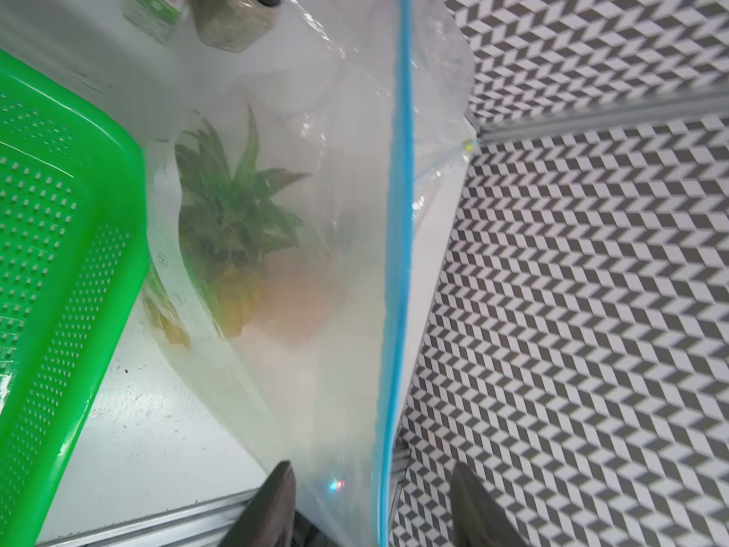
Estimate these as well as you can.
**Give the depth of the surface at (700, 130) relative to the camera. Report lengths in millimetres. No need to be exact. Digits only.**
518

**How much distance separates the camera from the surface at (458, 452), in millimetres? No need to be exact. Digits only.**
687

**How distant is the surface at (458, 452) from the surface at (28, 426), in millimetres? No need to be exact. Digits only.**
702

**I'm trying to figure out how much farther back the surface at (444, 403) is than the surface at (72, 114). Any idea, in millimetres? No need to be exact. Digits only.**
523

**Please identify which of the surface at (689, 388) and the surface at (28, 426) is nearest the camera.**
surface at (28, 426)

